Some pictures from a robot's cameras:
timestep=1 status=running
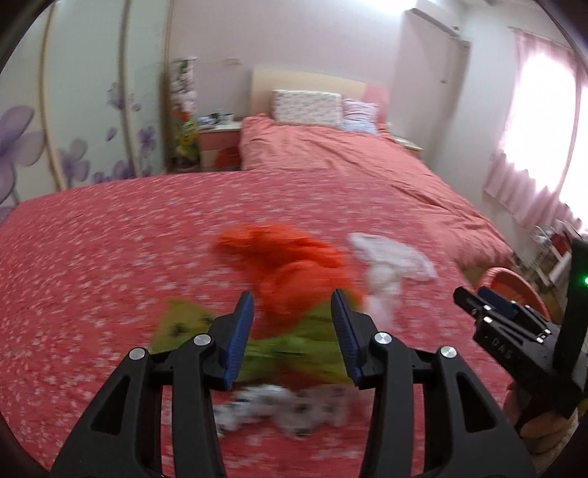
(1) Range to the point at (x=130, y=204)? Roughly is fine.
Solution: It's about 1 foot away.
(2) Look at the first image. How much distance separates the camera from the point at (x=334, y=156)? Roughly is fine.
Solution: Around 5 feet.
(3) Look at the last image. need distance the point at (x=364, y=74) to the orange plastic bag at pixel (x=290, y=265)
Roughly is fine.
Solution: About 9 feet, straight-line.
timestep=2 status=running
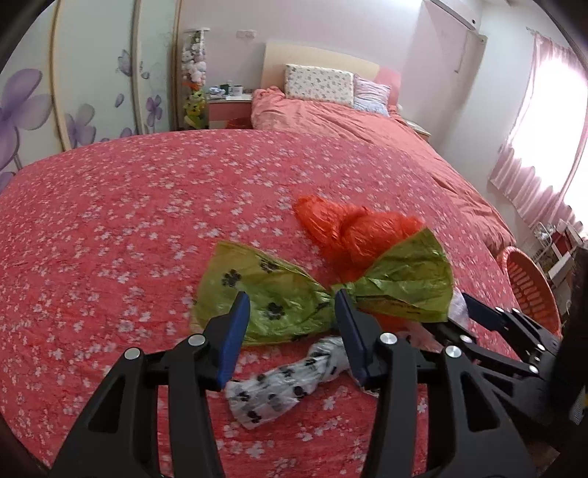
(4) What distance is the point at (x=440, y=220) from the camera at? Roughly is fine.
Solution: About 1 foot.
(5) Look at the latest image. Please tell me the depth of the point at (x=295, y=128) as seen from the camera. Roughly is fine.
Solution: 4 feet or so.
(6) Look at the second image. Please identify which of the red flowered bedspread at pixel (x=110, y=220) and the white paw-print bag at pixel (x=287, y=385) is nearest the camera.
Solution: The white paw-print bag is in front.
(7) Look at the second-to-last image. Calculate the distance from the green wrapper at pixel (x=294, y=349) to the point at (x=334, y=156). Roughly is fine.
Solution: approx 5 feet
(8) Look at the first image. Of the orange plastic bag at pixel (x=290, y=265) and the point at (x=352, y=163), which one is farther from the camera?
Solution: The point at (x=352, y=163) lies farther out.
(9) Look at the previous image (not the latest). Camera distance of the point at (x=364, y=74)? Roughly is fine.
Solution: Its depth is about 6 feet.
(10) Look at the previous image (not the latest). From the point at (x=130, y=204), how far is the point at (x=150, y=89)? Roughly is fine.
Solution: 6 feet
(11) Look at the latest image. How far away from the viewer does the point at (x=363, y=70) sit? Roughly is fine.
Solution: It's about 6 feet away.
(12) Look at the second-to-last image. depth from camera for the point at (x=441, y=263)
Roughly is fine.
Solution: About 1 foot.
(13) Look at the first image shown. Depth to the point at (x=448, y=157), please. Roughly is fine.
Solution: The depth is 8 feet.
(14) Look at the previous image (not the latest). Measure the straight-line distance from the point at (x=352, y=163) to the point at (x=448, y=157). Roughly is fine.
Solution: Somewhere around 7 feet.
